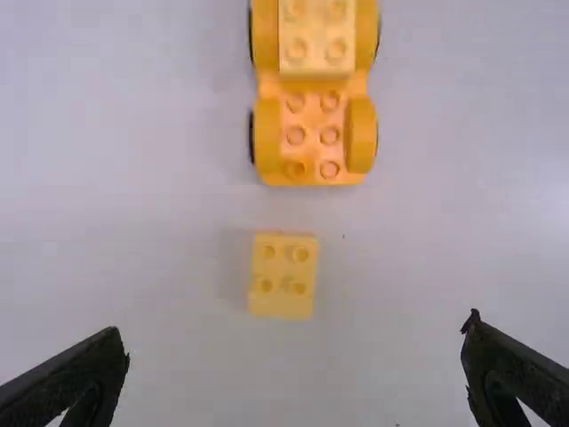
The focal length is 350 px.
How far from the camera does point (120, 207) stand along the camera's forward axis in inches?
7.55

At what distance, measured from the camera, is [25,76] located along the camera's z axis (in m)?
0.184

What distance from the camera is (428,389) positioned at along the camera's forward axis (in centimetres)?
20.5

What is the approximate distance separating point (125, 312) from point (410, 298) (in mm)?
163

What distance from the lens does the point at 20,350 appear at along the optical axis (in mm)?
198

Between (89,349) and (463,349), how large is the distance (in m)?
0.095

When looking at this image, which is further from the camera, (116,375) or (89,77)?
(89,77)

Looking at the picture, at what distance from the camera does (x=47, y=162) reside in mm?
189

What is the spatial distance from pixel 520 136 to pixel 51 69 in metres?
0.260

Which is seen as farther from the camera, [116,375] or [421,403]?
[421,403]

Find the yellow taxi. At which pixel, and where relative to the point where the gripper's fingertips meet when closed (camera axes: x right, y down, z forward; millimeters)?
[313,143], offset (10, -70, 73)

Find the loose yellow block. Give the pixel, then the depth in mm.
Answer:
(283, 278), 179 mm

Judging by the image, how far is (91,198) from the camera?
191mm

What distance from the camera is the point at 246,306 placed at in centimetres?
19.8

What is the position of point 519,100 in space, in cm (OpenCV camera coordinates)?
(12.7, -6.5, 19.2)

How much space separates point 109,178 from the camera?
190 millimetres

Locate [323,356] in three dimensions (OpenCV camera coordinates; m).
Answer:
(0.018, 0.081, 0.202)

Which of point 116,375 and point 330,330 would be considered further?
point 330,330

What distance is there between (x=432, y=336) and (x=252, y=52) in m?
0.183
